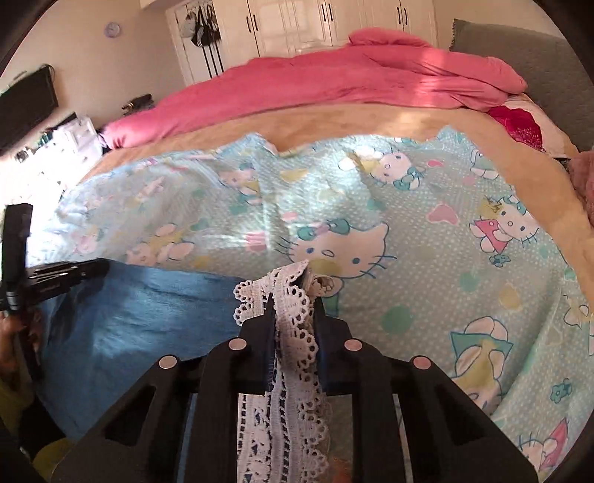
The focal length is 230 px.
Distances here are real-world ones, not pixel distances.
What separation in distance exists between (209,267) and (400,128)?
0.454 meters

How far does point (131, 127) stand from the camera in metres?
0.640

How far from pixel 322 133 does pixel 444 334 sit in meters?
0.401

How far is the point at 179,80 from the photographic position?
7.774 ft

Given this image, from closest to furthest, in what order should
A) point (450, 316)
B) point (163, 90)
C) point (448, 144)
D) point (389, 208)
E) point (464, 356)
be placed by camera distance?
point (464, 356) < point (450, 316) < point (389, 208) < point (448, 144) < point (163, 90)

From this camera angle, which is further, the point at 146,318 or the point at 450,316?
the point at 146,318

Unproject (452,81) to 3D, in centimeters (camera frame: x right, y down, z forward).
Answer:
(55.7, -57.7, 49.7)

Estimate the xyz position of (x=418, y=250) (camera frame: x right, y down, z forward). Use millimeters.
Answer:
(109, 5, 180)

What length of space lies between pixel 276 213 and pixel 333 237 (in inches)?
2.97

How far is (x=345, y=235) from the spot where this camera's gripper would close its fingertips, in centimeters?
10.1

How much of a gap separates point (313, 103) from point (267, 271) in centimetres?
58.2

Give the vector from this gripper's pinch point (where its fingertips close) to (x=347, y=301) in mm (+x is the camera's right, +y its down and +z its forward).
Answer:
(38, 6, 32)

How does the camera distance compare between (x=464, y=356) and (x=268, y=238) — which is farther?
(x=268, y=238)

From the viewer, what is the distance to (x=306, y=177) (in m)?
0.292

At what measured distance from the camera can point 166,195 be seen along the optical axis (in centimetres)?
32.9

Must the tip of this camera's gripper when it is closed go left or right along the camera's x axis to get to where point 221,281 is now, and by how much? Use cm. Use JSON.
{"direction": "left", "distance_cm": 6.3}

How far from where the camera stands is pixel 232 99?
1.884 feet

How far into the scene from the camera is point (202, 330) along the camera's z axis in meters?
0.156

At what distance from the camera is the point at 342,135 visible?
1.291 feet

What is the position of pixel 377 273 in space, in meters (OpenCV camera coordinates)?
(0.066, 0.023, 0.173)

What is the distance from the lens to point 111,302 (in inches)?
7.21

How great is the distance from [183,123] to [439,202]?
0.742 metres

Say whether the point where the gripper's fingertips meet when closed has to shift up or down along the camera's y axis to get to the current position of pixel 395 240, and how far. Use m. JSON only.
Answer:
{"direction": "up", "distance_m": 0.040}

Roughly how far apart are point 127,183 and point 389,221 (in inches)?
21.76

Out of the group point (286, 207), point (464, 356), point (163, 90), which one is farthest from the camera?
point (163, 90)

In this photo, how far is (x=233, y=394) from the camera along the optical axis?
0.053 meters
